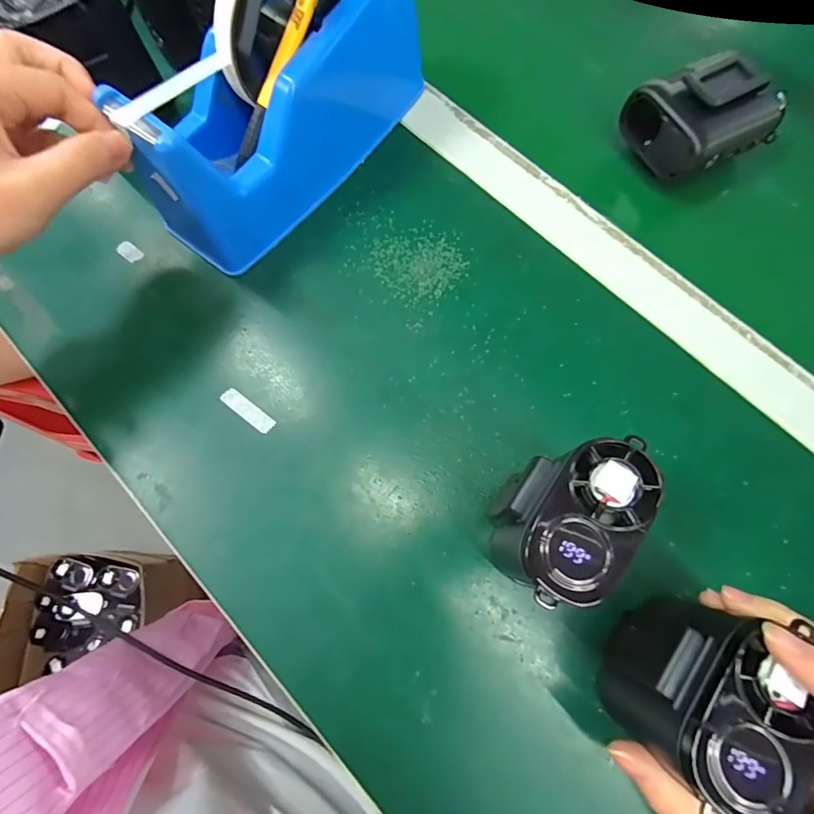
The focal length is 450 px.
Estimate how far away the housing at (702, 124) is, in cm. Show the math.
Edges: (624, 143), (770, 79)
Real span ≈ 10.5 cm
Apparent span = √((770 - 624)² + (143 - 79)²) = 159 px
Distance = focal length × real span / apparent span = 450 × 10.5 / 159 = 29.7 cm
